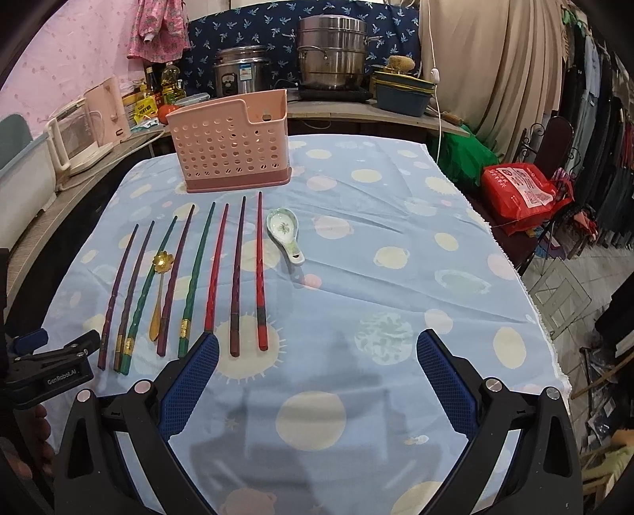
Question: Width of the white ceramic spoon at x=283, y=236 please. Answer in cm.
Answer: My estimate is 3.0 cm.

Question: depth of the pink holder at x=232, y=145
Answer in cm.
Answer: Estimated at 31.6 cm.

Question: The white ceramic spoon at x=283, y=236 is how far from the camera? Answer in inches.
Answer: It's roughly 11.2 in from the lens.

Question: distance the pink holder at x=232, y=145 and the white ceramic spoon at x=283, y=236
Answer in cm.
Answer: Around 17.1 cm.

